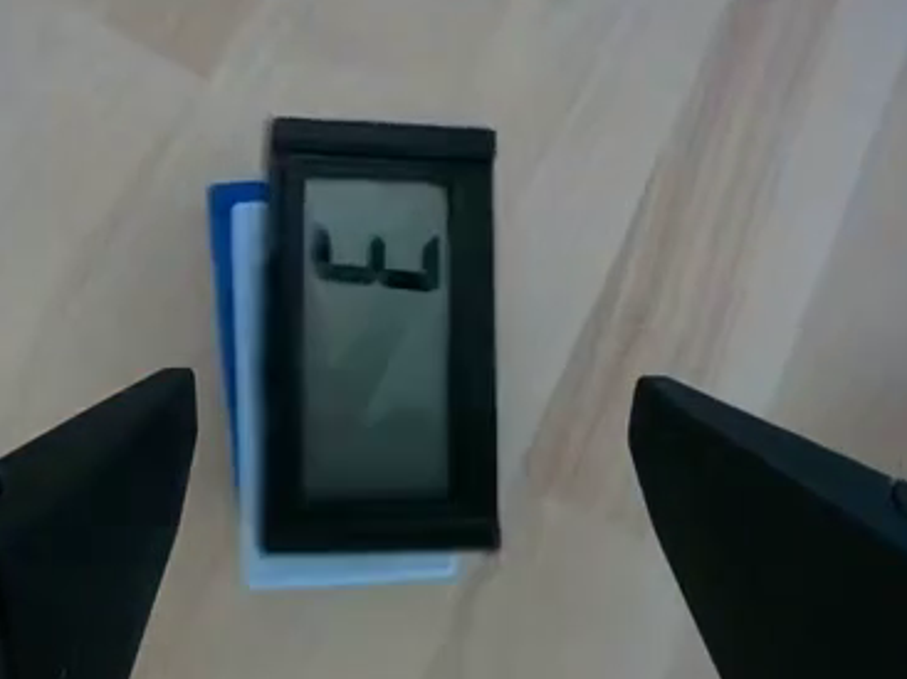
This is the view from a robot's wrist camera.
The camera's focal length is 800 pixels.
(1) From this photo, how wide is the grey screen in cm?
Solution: 2.2 centimeters
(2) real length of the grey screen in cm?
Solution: 4.7 centimeters
